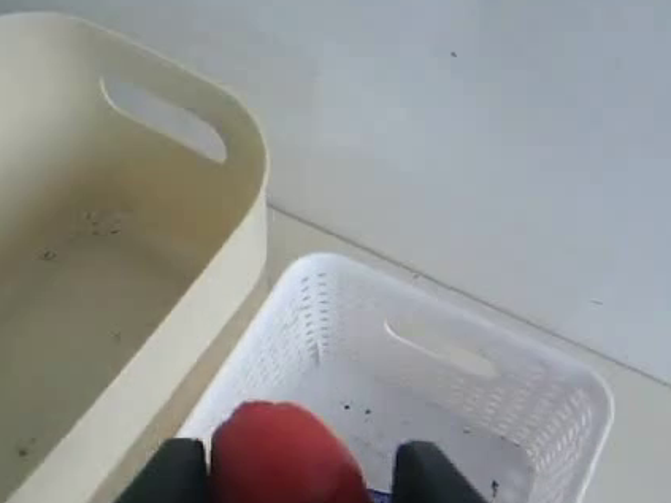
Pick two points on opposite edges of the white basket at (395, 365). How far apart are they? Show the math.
Physical span ≈ 14.5 cm
Edge pixels: (242, 339), (597, 458)
Apparent span = √((597 − 242)² + (458 − 339)²) = 374 px
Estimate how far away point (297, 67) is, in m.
0.361
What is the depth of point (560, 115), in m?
0.301
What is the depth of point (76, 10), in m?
0.422
